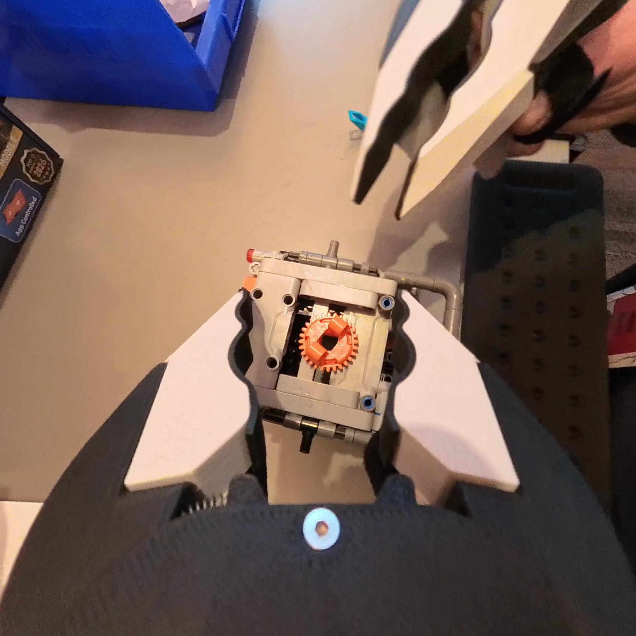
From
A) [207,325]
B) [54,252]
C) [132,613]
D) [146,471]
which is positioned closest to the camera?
[132,613]

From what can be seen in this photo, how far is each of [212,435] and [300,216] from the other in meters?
0.240

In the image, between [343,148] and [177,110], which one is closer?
[343,148]

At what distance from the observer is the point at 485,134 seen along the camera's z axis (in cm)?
11.9

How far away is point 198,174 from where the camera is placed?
11.60 inches

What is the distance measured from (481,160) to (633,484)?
0.221 metres

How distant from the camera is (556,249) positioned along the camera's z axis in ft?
0.754

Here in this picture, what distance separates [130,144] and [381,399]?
1.158ft

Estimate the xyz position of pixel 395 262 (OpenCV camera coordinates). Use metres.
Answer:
(0.069, -0.049, 0.259)

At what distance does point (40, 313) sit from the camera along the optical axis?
274mm

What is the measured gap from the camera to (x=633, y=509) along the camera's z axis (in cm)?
17.7

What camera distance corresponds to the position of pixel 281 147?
294mm

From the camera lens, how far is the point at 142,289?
0.272 meters

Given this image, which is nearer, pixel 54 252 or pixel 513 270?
pixel 513 270

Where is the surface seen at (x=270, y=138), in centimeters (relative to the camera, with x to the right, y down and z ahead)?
(-4.7, -17.9, 29.8)

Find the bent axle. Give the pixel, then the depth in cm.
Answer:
[442, 292], 15.2 cm

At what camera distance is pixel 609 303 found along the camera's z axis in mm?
226

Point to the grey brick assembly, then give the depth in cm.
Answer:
(324, 343), 15.1 cm

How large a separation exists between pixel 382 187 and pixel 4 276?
0.361m
